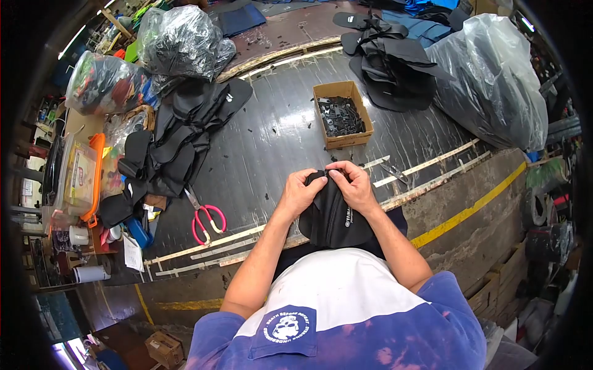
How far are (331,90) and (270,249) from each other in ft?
1.48

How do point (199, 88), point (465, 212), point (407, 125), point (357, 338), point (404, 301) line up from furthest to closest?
point (465, 212) → point (199, 88) → point (407, 125) → point (404, 301) → point (357, 338)

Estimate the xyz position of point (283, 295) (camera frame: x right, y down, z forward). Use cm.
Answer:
(-3.1, 19.1, 31.5)

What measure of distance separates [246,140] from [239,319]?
466 mm

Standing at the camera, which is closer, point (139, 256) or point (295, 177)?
point (295, 177)

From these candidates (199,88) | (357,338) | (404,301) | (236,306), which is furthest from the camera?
(199,88)

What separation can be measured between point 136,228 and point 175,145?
13.14 inches

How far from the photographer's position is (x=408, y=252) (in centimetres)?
36.9

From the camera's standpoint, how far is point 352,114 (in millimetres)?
488

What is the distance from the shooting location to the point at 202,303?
1.23 m

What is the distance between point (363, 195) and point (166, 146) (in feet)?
1.98

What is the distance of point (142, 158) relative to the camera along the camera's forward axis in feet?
1.57

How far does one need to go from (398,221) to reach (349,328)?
0.47 m

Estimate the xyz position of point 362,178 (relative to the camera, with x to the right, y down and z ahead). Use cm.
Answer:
(13.7, -3.2, 40.0)

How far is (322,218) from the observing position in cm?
44.2

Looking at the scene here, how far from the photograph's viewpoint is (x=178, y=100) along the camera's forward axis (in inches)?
20.44

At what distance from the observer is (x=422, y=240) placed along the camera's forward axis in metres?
1.10

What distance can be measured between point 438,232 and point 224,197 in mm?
1391

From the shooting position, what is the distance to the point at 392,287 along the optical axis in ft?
0.86

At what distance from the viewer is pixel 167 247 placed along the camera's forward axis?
508 millimetres

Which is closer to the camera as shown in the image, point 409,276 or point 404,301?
point 404,301

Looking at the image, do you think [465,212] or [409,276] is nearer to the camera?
[409,276]

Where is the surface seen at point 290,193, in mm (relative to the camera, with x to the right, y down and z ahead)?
(-21, 0, 405)
